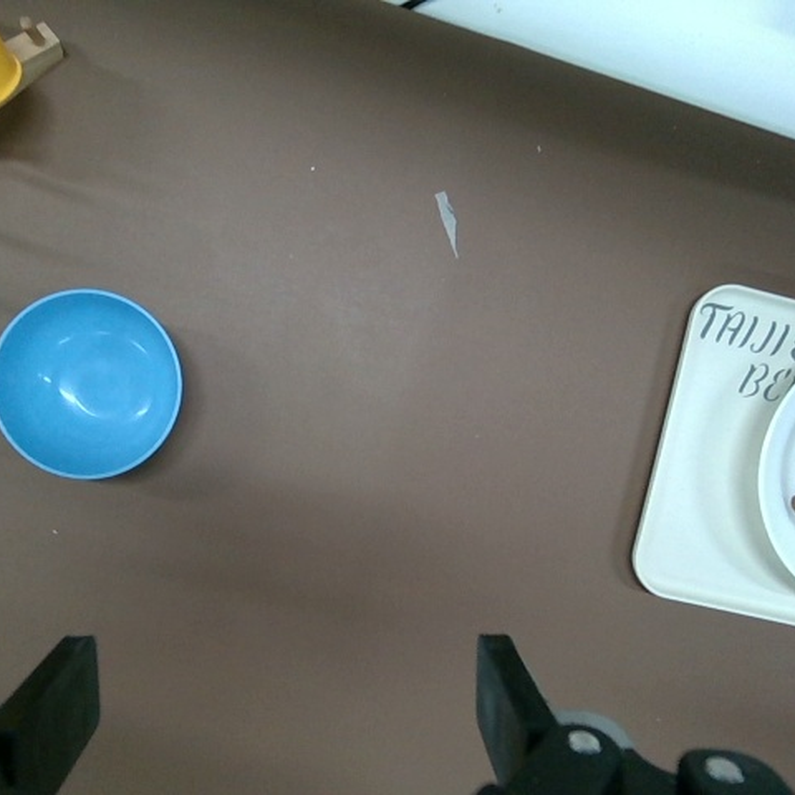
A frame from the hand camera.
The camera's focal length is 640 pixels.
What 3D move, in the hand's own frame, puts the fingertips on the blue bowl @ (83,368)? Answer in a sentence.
My fingers reach the blue bowl @ (83,368) once I move 18.2 centimeters left, 6.1 centimeters up and 33.9 centimeters forward.
